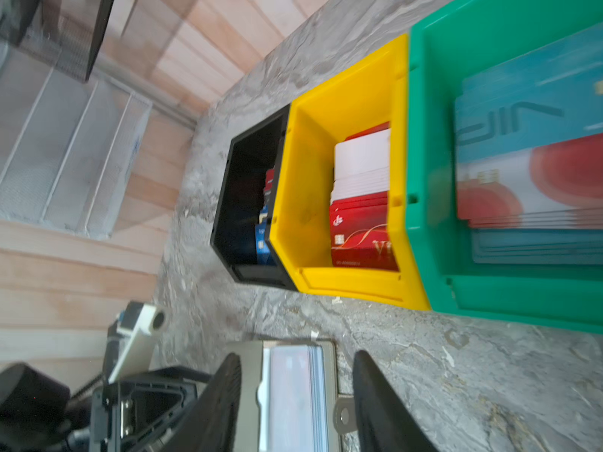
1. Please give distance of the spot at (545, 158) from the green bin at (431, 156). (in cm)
Just about 6.9 cm.
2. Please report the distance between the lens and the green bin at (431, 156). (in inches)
Estimated at 6.2 in.
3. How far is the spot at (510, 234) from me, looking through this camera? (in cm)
Roughly 16.7 cm from the viewpoint.
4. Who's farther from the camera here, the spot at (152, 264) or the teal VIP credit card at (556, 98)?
My answer is the spot at (152, 264).
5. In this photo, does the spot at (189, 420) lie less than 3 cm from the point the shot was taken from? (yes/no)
no
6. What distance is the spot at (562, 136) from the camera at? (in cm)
Somewhere near 15.2 cm.
